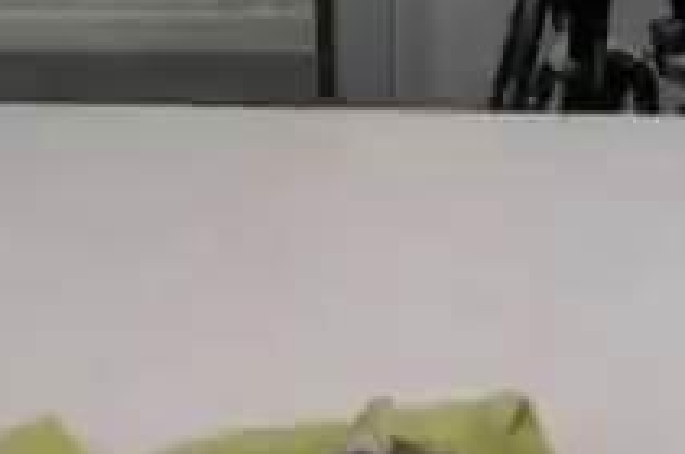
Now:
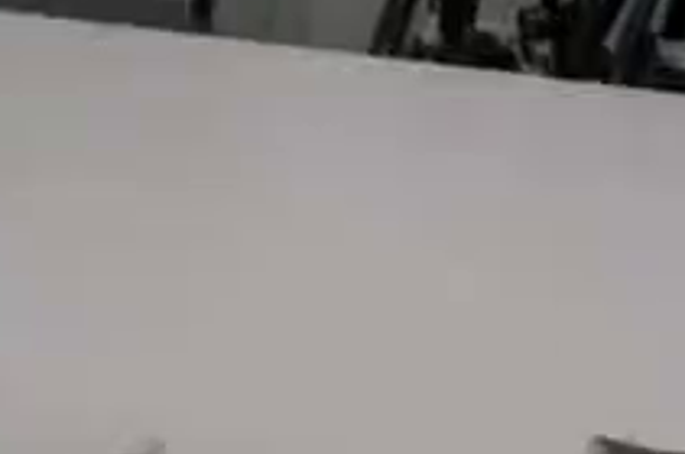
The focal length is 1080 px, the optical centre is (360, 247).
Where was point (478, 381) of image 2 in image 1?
out of view
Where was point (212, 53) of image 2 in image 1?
[348, 124]
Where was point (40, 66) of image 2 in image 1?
[177, 160]
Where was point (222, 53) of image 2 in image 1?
[357, 123]
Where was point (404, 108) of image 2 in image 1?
[554, 166]
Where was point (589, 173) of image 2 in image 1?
out of view
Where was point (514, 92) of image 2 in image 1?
[670, 133]
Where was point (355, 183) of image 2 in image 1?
[515, 261]
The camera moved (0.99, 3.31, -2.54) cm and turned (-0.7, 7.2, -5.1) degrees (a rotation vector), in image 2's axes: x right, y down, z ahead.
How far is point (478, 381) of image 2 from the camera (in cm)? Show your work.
In image 1: out of view, so can't triangulate
Estimated depth: about 36.3 cm
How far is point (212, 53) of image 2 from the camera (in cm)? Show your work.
In image 1: (348, 124)
Lens distortion: small
Without the rotation = (348, 124) rotated by (0.7, -7.2, 5.1) degrees = (223, 103)
Disparity in y = 103 - 53 = 50 px
Pixels from centre = 103 - 247 = -144 px
Depth = (focal length * move down - pixels from centre * move ahead) / disparity = (1080 * 3.31 - (-144) * (-2.54)) / 50 = (3574.8 - 365.76) / 50 = 3209.04 / 50 = 64.2 cm
